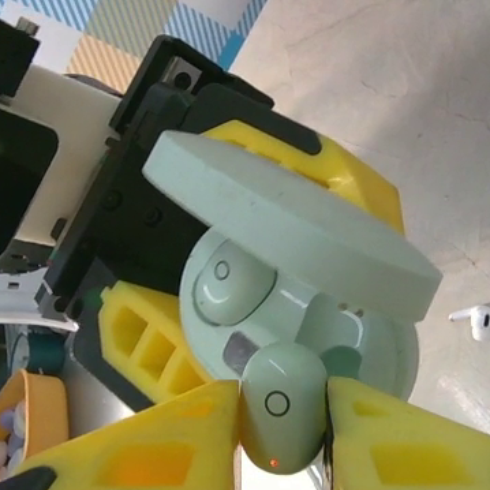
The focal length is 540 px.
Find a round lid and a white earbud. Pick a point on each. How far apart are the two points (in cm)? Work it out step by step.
Round lid: pixel (281, 217), depth ≈ 8.2 cm
White earbud: pixel (485, 320), depth ≈ 34.2 cm
Difference in the image plane ≈ 15.2 cm
Depth difference = 34.2 − 8.2 = 26.0 cm
Straight-line distance = √(difference in the image plane² + depth difference²) = √(15.2² + 26.0²) = 30.1 cm
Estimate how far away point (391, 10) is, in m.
0.486
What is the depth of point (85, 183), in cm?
16.6
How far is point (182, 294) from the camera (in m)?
0.130
